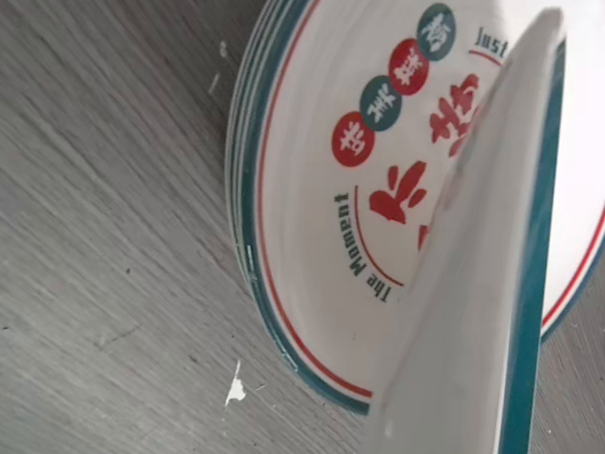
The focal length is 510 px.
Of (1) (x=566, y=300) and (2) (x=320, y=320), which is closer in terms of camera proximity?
(2) (x=320, y=320)

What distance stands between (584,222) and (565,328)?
0.115 metres

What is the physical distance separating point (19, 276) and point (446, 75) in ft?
0.542

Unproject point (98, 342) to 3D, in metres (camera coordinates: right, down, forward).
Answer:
(-0.073, 0.040, 0.194)

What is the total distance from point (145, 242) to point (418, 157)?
4.25 inches

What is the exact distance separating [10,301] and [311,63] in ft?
0.403

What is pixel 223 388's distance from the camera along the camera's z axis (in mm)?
223

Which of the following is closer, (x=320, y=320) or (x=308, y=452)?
(x=320, y=320)

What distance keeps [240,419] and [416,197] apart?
0.404 ft

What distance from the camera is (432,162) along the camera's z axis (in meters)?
0.204

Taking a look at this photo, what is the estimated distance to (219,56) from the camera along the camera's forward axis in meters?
0.184

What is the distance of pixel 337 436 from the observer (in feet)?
0.857

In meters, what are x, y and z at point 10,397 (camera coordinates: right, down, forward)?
(-0.100, 0.056, 0.187)

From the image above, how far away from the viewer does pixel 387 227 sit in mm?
203

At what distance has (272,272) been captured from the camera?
6.60 inches

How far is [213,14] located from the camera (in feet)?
0.587

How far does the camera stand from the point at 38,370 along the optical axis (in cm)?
18.9

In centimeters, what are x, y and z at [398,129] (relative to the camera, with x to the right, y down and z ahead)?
(3.8, -3.4, 19.2)

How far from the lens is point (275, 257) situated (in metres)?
0.169
